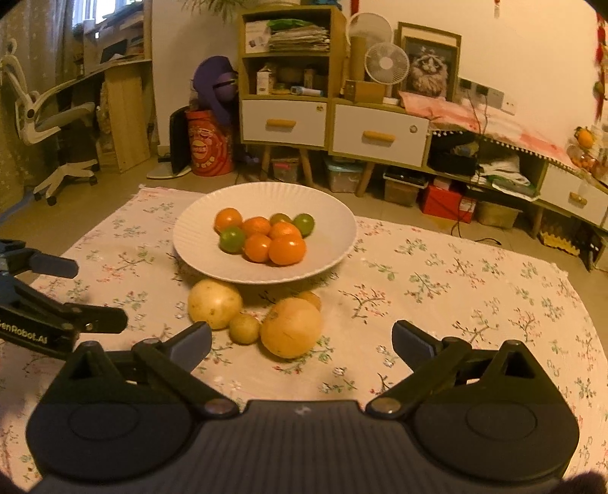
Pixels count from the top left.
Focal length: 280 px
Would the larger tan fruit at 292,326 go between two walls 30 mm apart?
Nope.

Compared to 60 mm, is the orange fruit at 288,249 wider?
Nope.

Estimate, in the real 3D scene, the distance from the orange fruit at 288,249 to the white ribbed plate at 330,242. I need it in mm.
57 mm.

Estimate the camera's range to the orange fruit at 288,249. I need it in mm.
281 mm.

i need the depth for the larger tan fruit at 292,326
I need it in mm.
210 mm.

